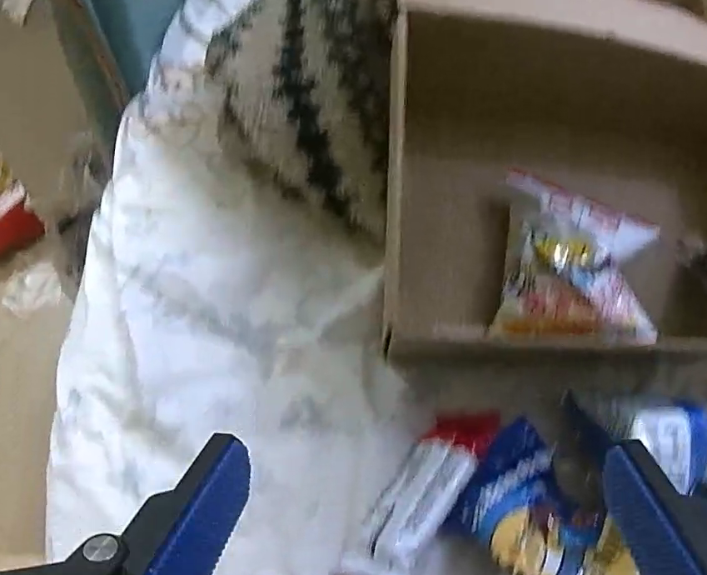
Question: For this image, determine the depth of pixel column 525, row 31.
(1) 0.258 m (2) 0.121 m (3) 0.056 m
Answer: 1

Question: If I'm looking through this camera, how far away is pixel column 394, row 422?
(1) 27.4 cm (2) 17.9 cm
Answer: 1

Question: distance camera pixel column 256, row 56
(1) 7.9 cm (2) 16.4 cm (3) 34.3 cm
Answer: 3

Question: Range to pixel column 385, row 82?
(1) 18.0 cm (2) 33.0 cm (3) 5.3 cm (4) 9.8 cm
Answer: 2

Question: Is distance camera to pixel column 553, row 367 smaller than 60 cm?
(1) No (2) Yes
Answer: 2

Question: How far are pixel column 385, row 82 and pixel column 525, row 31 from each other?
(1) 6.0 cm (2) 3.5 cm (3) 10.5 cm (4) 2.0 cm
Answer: 3

